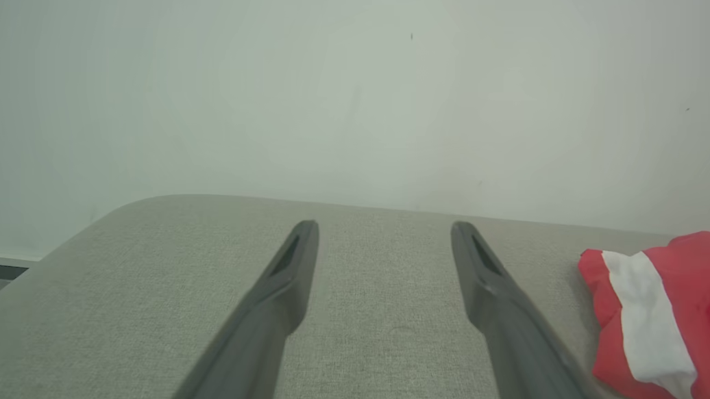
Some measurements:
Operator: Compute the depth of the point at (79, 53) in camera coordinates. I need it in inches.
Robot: 23.2 inches
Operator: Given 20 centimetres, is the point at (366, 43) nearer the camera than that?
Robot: no
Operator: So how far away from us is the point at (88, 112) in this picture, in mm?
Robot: 624 millimetres
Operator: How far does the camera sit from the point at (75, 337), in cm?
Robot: 24.9 centimetres
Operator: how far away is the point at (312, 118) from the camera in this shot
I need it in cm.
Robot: 62.5 centimetres
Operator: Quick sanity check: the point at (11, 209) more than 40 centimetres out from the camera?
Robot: yes
